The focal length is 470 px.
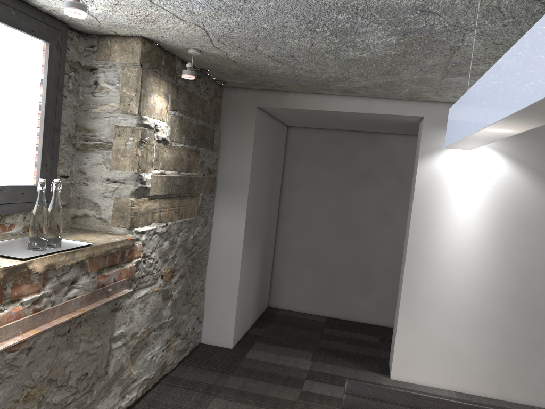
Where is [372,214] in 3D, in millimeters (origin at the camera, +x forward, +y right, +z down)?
(4985, 1060, 110)

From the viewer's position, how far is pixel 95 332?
7.79 feet

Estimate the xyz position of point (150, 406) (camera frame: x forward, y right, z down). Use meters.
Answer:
(2.89, -0.75, 1.24)

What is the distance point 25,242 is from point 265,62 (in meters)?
1.63

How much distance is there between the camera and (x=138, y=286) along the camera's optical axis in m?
2.77

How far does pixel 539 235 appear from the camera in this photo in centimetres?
340

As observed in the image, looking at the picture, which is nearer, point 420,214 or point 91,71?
point 91,71

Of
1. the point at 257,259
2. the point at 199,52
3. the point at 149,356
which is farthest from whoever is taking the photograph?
the point at 257,259

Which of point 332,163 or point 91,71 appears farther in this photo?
point 332,163

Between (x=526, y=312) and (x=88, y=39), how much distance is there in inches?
135

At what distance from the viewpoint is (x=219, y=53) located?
2.73 metres

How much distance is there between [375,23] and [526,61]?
138cm

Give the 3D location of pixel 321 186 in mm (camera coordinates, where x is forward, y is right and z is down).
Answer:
(5086, 530, -198)

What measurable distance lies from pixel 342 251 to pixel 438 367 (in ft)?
5.67

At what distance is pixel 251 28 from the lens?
7.13 ft

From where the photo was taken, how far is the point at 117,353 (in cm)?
258

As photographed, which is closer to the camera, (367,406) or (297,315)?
(367,406)

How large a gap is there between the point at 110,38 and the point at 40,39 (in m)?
0.39

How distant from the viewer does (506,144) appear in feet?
11.2

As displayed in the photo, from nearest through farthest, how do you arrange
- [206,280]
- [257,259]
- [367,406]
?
1. [367,406]
2. [206,280]
3. [257,259]

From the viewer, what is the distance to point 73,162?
262cm

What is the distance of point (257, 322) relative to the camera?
4.70 meters

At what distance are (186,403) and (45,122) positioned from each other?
73.6 inches
